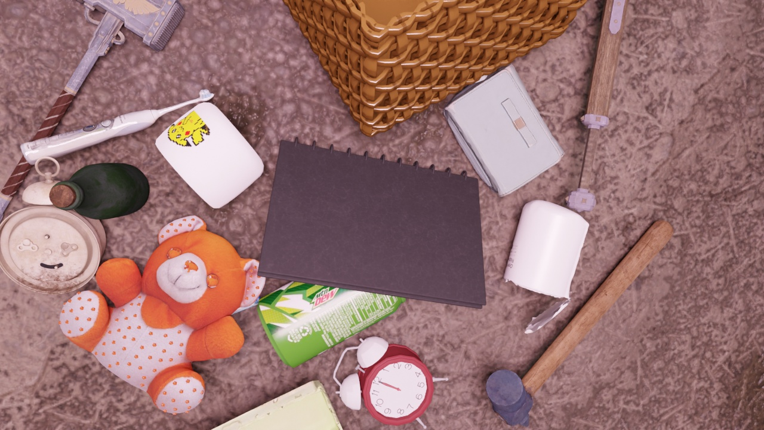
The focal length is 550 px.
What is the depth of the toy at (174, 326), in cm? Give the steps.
Edges: (224, 238), (117, 376)
Physical span ≈ 17.8 cm
Span in pixels = √((224 − 117)² + (376 − 238)²) = 175 px
Distance from the camera = focal length × physical span ÷ span in pixels = 550 × 17.8 ÷ 175 = 55.9 cm
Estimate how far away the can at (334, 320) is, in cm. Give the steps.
Edges: (283, 362), (404, 298)
Physical span ≈ 14.9 cm
Span in pixels = √((404 − 283)² + (362 − 298)²) = 137 px
Distance from the camera = focal length × physical span ÷ span in pixels = 550 × 14.9 ÷ 137 = 59.8 cm
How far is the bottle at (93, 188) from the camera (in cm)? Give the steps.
Edges: (49, 197), (149, 185)
Physical span ≈ 9.2 cm
Span in pixels = √((149 − 49)² + (197 − 185)²) = 101 px
Distance from the camera = focal length × physical span ÷ span in pixels = 550 × 9.2 ÷ 101 = 50.1 cm
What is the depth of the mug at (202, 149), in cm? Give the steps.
Edges: (178, 119), (242, 192)
Physical span ≈ 10.0 cm
Span in pixels = √((242 − 178)² + (192 − 119)²) = 97 px
Distance from the camera = focal length × physical span ÷ span in pixels = 550 × 10.0 ÷ 97 = 56.7 cm
